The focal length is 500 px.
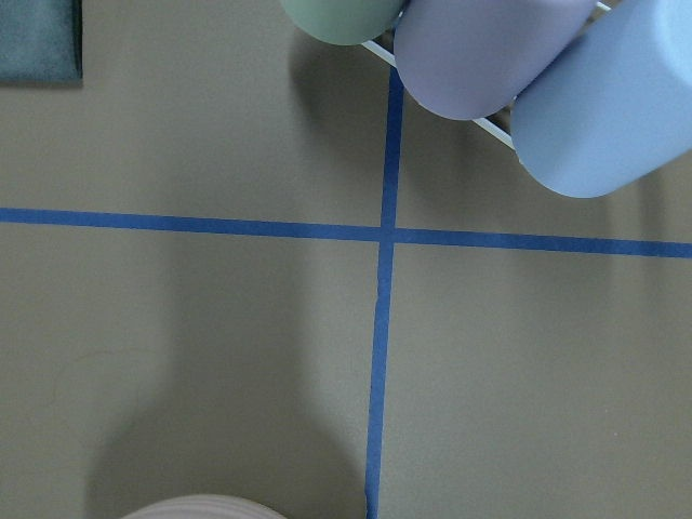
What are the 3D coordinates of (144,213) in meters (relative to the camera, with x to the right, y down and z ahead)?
(-0.141, -0.031, 0.347)

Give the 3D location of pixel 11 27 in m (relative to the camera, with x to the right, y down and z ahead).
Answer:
(-0.226, -0.155, 0.334)

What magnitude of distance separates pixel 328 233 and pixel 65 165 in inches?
7.44

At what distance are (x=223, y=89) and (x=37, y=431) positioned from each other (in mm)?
277

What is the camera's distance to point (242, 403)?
0.350 metres

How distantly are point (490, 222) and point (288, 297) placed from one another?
0.147 meters

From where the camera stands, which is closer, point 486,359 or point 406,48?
point 406,48

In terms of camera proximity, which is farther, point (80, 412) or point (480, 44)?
point (80, 412)

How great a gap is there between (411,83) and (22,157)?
0.902ft

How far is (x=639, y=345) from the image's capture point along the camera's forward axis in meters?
0.337

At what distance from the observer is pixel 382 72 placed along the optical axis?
335 millimetres

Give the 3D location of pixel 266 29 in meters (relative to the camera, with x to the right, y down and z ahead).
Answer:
(-0.055, -0.154, 0.337)

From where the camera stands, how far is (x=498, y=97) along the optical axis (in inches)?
9.96

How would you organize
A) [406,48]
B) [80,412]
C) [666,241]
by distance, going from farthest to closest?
[80,412], [666,241], [406,48]

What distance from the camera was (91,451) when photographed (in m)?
0.356

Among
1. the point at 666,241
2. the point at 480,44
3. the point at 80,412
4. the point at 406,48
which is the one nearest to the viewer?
the point at 480,44

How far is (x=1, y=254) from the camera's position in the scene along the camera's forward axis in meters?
0.352

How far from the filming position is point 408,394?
34.5 cm

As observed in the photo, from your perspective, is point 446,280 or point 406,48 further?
point 446,280

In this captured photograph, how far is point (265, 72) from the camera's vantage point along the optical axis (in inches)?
13.34

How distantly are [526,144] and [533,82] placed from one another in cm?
3.1

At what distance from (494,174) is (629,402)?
0.180m

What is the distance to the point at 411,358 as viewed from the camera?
34.4cm
